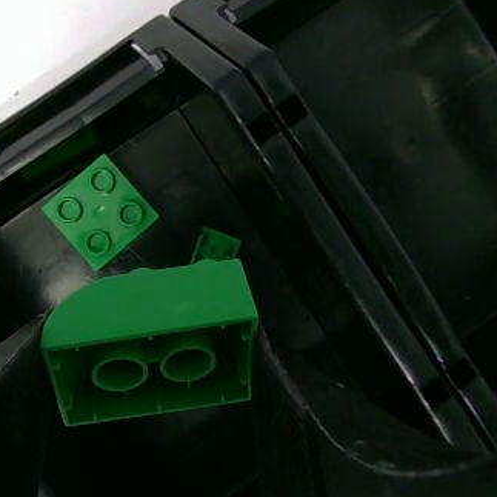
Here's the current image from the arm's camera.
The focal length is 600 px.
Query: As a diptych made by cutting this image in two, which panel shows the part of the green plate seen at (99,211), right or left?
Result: left
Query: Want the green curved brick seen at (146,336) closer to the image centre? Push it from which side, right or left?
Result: left
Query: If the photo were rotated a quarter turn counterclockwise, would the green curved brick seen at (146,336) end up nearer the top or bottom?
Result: bottom
